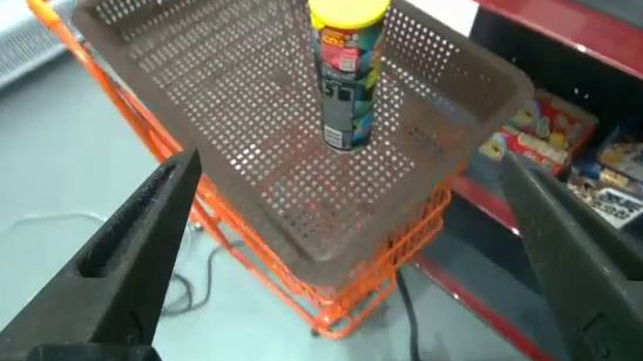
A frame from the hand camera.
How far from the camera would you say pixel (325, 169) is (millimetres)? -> 505 millimetres
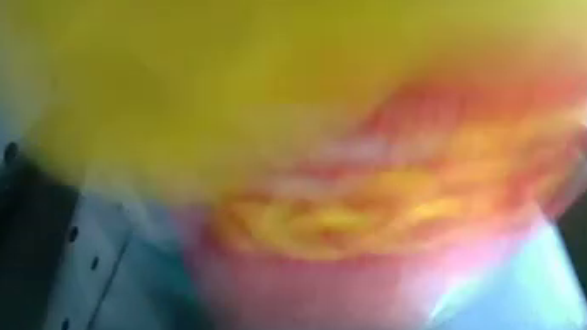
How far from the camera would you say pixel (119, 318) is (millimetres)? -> 205 millimetres
